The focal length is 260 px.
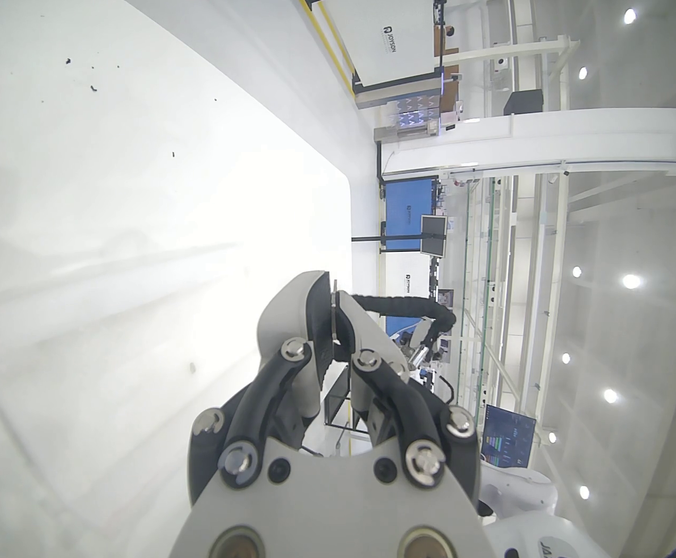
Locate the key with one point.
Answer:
(333,317)

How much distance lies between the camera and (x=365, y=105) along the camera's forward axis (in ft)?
11.316

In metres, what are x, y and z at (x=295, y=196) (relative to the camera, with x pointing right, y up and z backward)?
(-0.080, 0.154, -0.481)

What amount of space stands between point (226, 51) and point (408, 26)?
2.016 m

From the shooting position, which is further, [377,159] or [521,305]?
[521,305]

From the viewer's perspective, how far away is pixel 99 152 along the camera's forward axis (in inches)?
7.11

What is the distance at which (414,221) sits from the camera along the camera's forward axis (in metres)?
4.660

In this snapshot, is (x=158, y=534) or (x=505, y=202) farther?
(x=505, y=202)

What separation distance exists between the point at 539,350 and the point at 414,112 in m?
5.107

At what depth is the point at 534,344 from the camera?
16.700ft

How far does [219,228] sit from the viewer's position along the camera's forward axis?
300 mm

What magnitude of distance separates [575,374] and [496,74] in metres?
6.331

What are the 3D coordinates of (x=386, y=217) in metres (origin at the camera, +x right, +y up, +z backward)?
(0.904, 1.155, -4.823)

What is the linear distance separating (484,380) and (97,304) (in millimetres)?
7281

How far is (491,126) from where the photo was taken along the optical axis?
3.841 metres

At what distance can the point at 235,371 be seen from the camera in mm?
312

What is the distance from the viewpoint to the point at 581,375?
4667 millimetres

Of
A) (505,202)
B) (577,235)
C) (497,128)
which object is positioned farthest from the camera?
(505,202)
